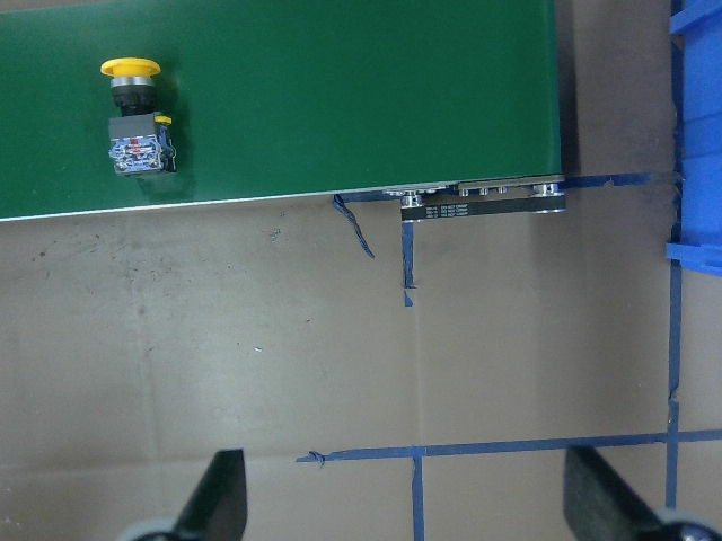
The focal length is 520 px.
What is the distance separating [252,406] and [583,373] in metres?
0.30

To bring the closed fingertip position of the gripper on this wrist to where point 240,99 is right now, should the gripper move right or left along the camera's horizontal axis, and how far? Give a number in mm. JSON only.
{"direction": "left", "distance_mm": 102}

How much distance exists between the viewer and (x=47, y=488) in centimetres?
49.9

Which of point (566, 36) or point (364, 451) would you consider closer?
point (566, 36)

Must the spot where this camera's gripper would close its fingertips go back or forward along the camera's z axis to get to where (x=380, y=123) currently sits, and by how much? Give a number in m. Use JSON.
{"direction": "forward", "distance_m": 0.225}

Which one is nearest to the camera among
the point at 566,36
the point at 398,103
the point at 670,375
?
the point at 398,103

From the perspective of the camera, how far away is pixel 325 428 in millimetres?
487

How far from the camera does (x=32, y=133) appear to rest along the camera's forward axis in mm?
392

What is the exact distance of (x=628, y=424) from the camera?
483 millimetres

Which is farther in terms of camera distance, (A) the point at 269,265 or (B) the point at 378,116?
(A) the point at 269,265

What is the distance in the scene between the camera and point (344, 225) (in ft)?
1.52

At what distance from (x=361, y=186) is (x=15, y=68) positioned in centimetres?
27.2

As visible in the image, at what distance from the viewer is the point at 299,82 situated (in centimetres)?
38.4

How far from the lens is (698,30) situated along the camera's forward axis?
0.41 meters

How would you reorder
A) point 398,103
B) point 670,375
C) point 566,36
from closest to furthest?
point 398,103 → point 566,36 → point 670,375

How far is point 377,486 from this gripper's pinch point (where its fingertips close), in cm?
36.4

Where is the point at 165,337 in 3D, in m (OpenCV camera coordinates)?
(-0.181, 0.061, 0.479)

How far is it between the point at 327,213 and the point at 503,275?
0.17m

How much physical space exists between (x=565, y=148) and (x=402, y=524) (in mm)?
376

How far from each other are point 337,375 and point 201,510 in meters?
0.37

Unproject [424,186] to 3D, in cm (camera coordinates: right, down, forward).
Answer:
(4.6, -6.3, 39.1)

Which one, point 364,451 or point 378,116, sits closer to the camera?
point 378,116

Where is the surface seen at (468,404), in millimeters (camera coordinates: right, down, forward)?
(97, 123, 483)

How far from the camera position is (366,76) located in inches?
15.05

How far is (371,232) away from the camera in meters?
0.47

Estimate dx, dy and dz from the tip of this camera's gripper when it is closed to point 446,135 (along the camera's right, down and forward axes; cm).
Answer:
(4.9, -15.7, 22.5)

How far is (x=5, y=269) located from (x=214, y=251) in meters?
0.19
